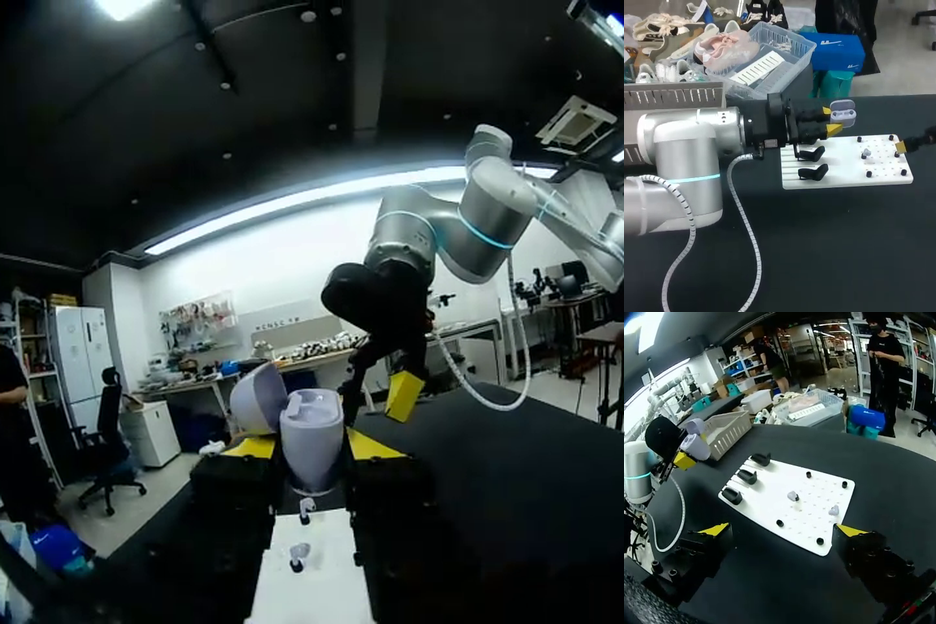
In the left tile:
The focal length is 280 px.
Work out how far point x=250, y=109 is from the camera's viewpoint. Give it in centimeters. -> Its depth is about 225.9 cm.
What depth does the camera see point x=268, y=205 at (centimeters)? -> Around 288.7 cm.
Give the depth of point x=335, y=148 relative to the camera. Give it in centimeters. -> 291.2 cm.
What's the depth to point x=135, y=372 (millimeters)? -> Looks like 3003 mm.
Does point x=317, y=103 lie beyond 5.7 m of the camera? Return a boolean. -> false
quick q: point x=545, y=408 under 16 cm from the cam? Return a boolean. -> false
